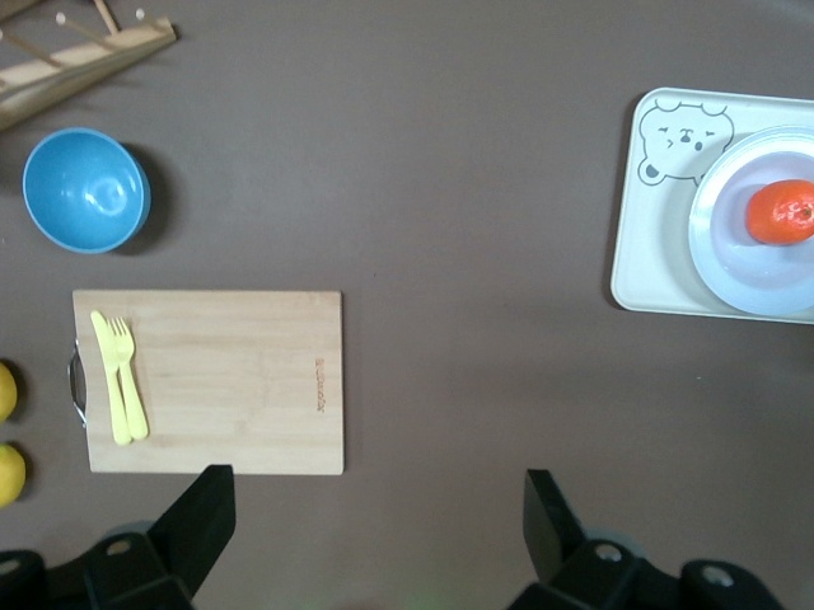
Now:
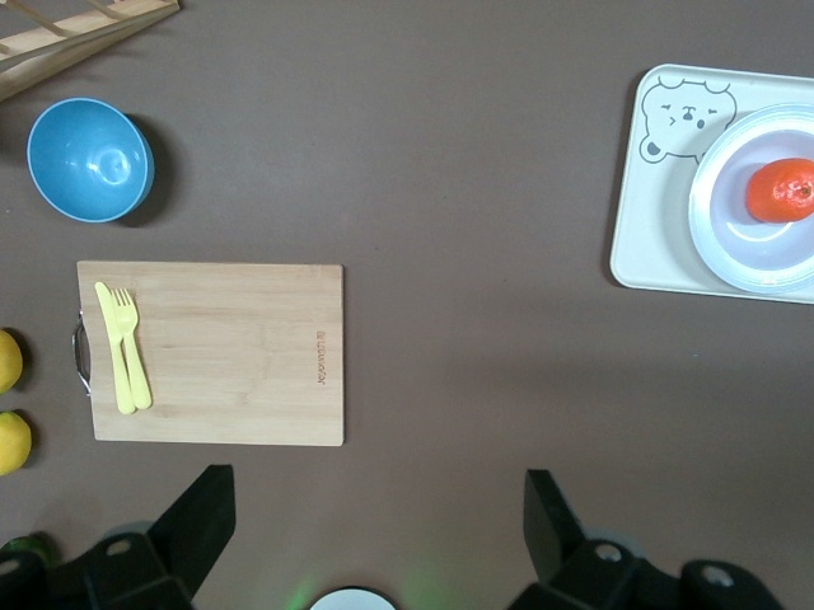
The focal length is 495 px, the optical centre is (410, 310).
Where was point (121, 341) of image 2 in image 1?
[117, 371]
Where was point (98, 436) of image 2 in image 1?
[94, 468]
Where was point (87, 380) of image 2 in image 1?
[82, 411]
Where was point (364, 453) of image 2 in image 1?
[365, 481]
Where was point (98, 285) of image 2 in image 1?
[94, 314]
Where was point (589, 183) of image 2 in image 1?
[588, 206]
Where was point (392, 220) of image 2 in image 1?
[390, 246]
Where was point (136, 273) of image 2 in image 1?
[133, 302]
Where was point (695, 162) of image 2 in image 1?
[694, 184]
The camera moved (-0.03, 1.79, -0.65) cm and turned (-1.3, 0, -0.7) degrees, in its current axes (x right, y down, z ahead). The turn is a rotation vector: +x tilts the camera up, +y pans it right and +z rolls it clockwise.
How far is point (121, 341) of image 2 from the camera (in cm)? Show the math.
Match in image 1: (117, 371)
Lens distortion: small
Without the rotation = (117, 371) rotated by (1.3, 0, 0.7) degrees = (117, 356)
Shift in y = 356 − 341 = 15 px
Pixels from centre = 356 − 310 = 46 px
Depth = (focal length × move down − pixels from centre × move ahead) / shift = (495 × 1.79 − 46 × (-0.65)) / 15 = (886.05 − (-29.9)) / 15 = 915.95 / 15 = 61.1 cm
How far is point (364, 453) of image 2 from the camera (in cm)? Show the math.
Match in image 1: (365, 481)
Lens distortion: small
Without the rotation = (365, 481) rotated by (1.3, 0, 0.7) degrees = (363, 468)
Shift in y = 468 − 453 = 15 px
Pixels from centre = 468 − 310 = 158 px
Depth = (focal length × move down − pixels from centre × move ahead) / shift = (495 × 1.79 − 158 × (-0.65)) / 15 = (886.05 − (-102.7)) / 15 = 988.75 / 15 = 65.9 cm
